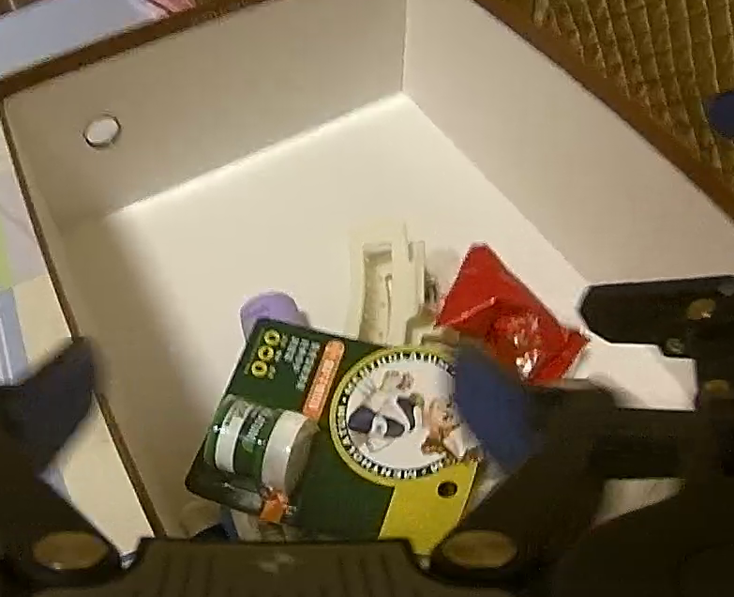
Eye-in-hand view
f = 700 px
(1) please estimate depth for the spot at pixel (708,134)
Use mm.
Solution: 711 mm
(2) The spot at pixel (246,21) and the spot at pixel (253,92): distance (mm)?
Solution: 50 mm
(3) Please estimate how far the spot at pixel (719,285) lies from the spot at pixel (66,568). Use mm.
Solution: 147 mm
(4) need distance the spot at pixel (13,187) to the spot at pixel (708,134)
Use mm.
Solution: 698 mm
(5) From the camera's point of view, how much farther is the spot at pixel (13,187) than the spot at pixel (719,285) (mm)?
Solution: 254 mm
(6) Compute the depth of the spot at pixel (246,21) in camera coordinates. Use mm.
Solution: 346 mm
(7) Is the spot at pixel (253,92) in excess of 550 mm from the lens?
Solution: no
(8) Depth reading at the spot at pixel (41,506) (mm)?
Solution: 68 mm
